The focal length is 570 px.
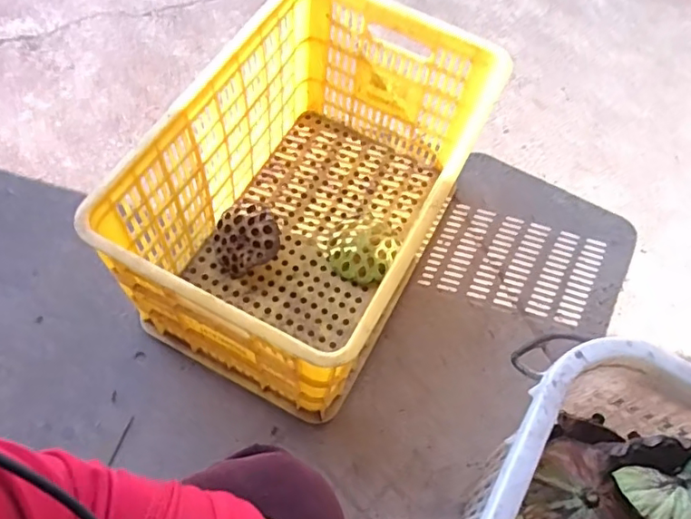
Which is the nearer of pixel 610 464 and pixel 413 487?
pixel 610 464

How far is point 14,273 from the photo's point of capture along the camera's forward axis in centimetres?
97.8

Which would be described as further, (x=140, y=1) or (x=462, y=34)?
(x=140, y=1)

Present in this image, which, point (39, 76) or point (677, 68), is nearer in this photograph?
point (39, 76)

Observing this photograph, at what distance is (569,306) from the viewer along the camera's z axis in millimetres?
1004

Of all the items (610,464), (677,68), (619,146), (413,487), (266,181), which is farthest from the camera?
(677,68)

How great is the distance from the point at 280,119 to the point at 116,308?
1.450 ft

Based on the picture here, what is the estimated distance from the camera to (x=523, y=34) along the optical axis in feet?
4.423

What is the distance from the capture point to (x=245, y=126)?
0.944 metres

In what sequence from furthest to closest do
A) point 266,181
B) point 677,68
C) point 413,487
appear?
point 677,68, point 266,181, point 413,487

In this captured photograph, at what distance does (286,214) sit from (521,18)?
2.619 feet

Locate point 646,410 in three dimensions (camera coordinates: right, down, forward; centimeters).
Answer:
(33.1, 16.6, 62.8)

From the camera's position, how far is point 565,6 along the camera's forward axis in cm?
139.5

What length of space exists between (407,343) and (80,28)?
1.016 meters

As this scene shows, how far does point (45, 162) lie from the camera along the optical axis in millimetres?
1065

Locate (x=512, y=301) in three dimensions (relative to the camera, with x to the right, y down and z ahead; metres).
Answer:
(0.294, 0.074, 1.001)

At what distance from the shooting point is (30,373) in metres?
0.859

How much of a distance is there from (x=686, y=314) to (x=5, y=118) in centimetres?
133.5

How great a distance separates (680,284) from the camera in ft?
3.440

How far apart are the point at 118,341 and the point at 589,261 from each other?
0.836 metres

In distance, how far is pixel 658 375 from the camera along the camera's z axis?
574mm

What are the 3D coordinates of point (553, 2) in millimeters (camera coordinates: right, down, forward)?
(511, -632, 1402)

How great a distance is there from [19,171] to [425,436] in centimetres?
87.4
